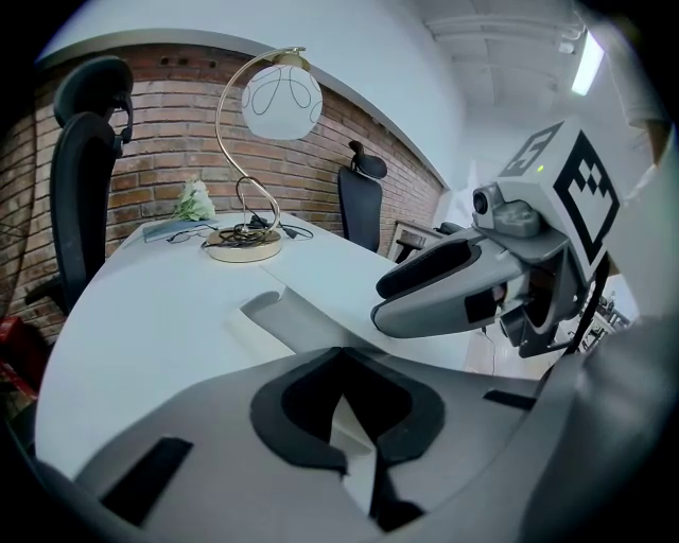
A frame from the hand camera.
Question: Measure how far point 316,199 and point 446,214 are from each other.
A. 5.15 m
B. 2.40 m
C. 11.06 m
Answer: B

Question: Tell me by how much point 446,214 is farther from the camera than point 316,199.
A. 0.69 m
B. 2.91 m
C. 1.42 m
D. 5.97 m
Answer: C

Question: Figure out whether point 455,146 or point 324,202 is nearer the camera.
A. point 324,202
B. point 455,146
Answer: A

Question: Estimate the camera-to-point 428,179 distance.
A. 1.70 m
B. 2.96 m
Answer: A

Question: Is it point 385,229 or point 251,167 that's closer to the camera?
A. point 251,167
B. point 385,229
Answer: A

